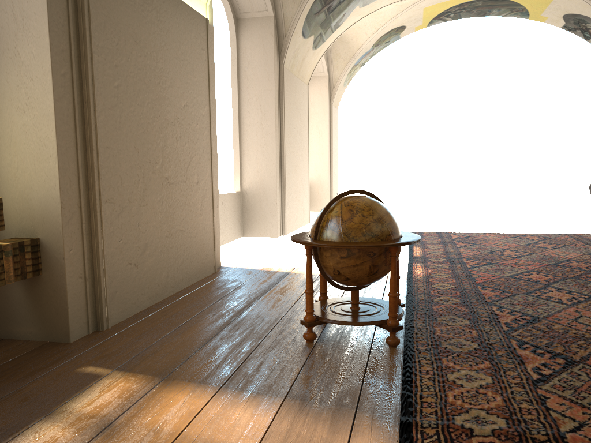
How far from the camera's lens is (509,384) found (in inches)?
150

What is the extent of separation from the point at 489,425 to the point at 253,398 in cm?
160

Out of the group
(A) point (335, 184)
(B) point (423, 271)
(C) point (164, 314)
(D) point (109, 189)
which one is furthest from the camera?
(A) point (335, 184)

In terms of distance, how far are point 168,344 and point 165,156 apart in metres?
2.73

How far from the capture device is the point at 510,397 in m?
3.62

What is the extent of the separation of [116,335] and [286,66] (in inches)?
369

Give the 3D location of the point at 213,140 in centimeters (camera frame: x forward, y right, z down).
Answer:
(847, -135, -151)

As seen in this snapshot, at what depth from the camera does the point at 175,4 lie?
22.5 feet

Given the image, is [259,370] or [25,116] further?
[25,116]

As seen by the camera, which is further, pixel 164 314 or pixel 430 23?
pixel 430 23

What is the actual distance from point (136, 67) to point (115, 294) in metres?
2.61

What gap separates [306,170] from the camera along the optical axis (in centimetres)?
1547

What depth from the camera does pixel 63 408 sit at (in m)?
3.60

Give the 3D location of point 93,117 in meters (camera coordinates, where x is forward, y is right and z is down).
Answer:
(5.14, -2.03, -1.14)

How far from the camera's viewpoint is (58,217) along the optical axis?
4835 millimetres

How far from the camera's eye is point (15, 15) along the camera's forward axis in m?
4.68

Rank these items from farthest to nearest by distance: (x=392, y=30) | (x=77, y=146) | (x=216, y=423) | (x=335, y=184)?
(x=335, y=184), (x=392, y=30), (x=77, y=146), (x=216, y=423)

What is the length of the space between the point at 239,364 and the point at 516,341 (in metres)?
2.57

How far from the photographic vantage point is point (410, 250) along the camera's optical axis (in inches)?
403

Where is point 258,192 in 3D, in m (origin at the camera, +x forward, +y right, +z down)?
(12.56, -0.91, -0.97)

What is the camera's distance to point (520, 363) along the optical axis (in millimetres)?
4226

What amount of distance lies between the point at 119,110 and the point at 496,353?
14.8 feet

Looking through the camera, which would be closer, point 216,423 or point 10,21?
point 216,423
